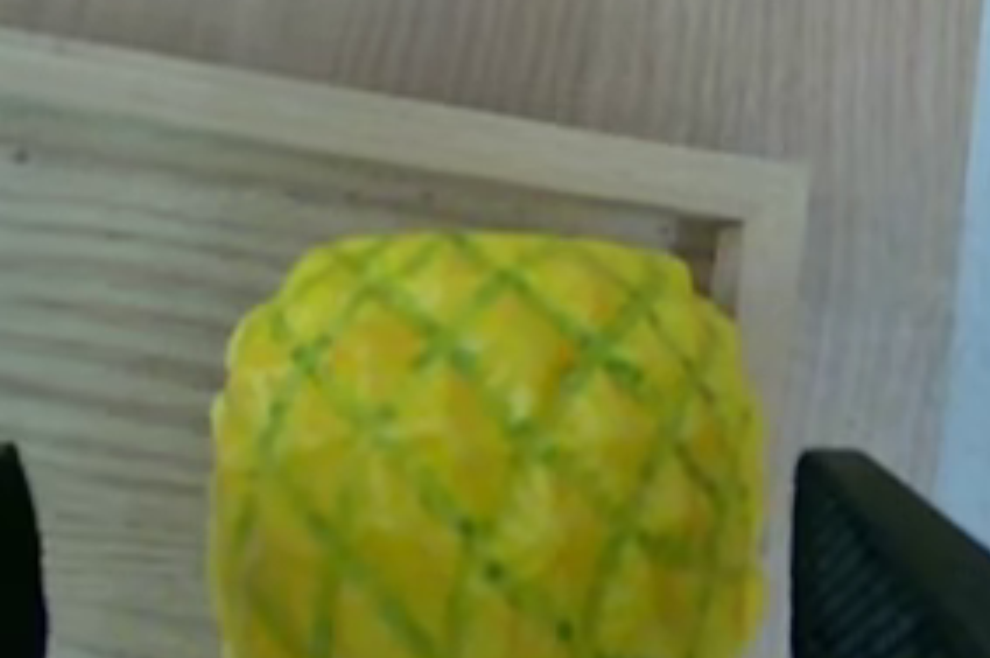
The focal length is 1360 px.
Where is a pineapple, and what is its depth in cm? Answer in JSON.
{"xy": [484, 512], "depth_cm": 12.0}
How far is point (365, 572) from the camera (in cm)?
12.1
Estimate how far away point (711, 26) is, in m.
0.194
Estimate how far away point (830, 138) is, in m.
0.195
